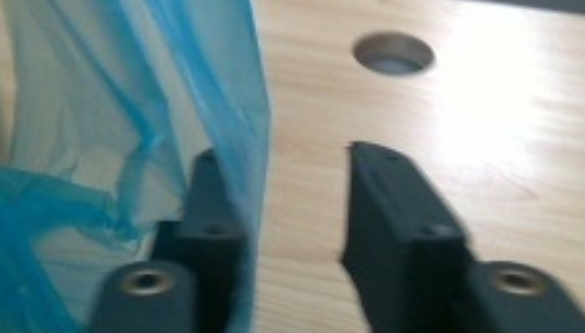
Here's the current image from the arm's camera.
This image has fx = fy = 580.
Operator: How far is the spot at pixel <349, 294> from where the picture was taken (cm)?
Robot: 23.4 cm.
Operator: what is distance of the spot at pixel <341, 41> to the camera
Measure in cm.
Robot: 37.0 cm.
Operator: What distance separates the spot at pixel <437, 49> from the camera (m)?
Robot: 0.368 m.
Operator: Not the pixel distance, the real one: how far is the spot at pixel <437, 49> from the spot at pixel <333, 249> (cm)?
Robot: 17.5 cm.
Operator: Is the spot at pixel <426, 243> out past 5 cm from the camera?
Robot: Yes.
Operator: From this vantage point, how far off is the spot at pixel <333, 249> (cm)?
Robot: 25.1 cm.
